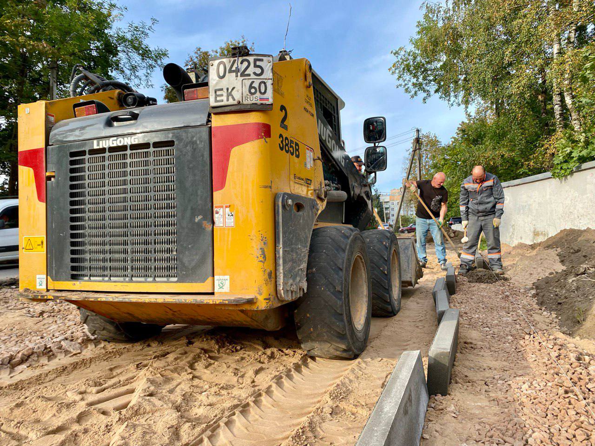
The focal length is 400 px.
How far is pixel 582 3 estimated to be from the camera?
11414mm

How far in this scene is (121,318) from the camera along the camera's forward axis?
11.2ft

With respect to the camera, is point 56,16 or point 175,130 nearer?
point 175,130

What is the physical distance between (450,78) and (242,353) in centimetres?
2010

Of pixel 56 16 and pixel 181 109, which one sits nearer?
pixel 181 109

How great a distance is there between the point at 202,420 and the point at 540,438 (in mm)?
1854

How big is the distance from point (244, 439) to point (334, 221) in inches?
114

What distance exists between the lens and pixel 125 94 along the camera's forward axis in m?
4.04

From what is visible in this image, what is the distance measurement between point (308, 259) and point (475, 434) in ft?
5.56

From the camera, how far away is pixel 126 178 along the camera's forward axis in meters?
3.02

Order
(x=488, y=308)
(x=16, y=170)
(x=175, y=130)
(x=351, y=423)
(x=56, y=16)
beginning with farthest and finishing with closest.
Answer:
(x=16, y=170), (x=56, y=16), (x=488, y=308), (x=175, y=130), (x=351, y=423)

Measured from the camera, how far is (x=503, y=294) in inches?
220

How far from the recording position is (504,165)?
16.5 meters

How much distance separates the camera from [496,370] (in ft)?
9.35

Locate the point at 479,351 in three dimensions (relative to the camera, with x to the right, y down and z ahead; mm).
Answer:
(1504, 1068, 3281)

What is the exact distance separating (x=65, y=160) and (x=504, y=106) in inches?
708

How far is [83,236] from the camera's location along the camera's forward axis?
3.16 m

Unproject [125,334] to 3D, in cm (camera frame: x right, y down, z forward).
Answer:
(-174, 113, 400)

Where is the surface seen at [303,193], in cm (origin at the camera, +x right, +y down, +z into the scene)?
(5, -24, 329)

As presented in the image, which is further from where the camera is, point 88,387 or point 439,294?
point 439,294

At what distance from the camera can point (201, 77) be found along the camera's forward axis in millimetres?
4055

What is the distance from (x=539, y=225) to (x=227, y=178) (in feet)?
35.0

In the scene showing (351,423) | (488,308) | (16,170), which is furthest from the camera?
(16,170)
